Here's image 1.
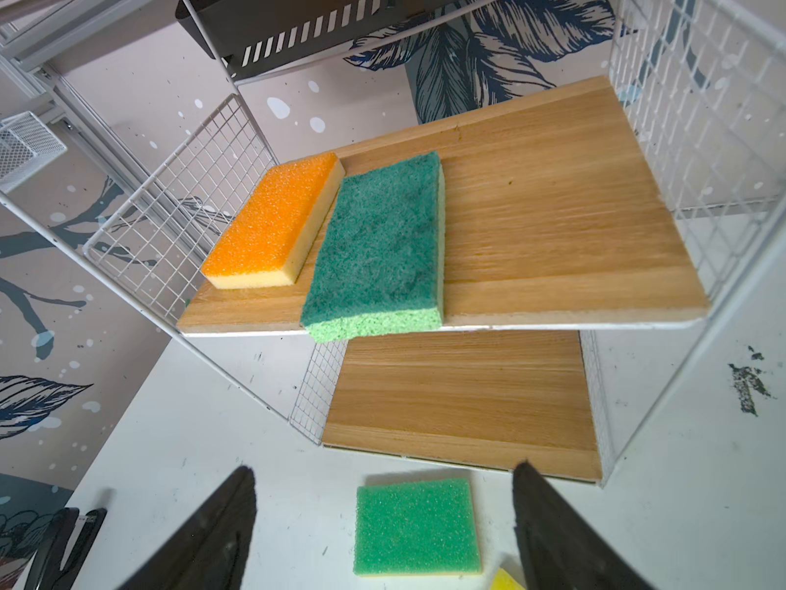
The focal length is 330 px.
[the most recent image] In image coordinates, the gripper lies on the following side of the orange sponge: right.
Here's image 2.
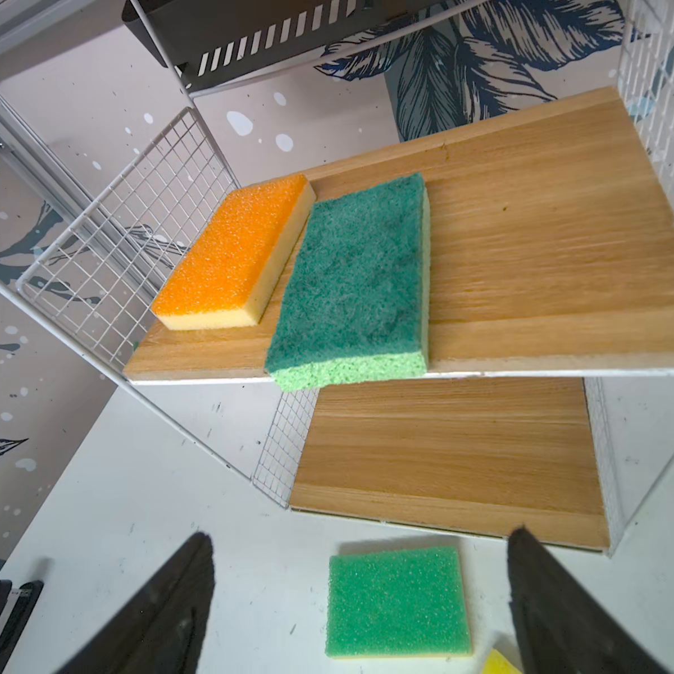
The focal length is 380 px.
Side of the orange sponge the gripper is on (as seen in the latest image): right
